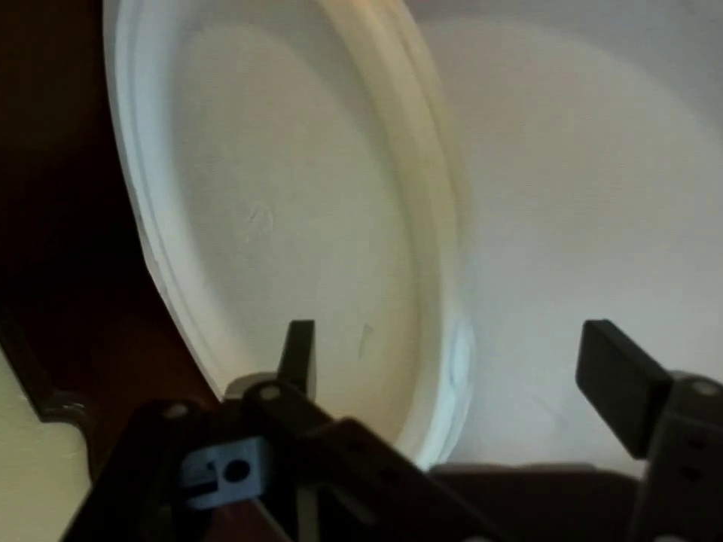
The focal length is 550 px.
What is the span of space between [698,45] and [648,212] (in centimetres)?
4.8

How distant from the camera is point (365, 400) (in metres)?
0.243

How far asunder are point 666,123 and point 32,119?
0.908ft

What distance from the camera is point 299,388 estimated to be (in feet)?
0.402

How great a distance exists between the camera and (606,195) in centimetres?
16.7

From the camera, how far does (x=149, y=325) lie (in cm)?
34.6

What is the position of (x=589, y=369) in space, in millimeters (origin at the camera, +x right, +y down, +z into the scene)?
(65, 28, 159)

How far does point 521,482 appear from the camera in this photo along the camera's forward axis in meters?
0.093

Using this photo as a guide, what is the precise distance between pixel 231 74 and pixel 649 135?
0.154 meters

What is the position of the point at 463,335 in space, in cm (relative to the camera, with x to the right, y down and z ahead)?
(3.0, 1.9, 16.6)

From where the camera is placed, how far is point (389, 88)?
0.146m

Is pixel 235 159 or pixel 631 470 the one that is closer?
pixel 631 470

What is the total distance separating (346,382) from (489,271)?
8.8 centimetres

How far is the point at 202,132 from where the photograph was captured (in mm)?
252

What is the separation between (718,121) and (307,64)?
126 mm

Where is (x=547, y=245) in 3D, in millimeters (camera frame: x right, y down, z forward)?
(62, -9, 186)

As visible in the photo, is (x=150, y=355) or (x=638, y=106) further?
(x=150, y=355)

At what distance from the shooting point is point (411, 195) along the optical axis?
15.3 centimetres

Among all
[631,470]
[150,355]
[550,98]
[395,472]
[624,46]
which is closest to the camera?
[395,472]

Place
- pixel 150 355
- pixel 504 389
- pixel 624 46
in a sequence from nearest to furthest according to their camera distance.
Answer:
pixel 624 46, pixel 504 389, pixel 150 355

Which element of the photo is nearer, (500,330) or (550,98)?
(550,98)

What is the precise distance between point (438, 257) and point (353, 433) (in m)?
0.070

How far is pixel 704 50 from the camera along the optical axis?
128mm
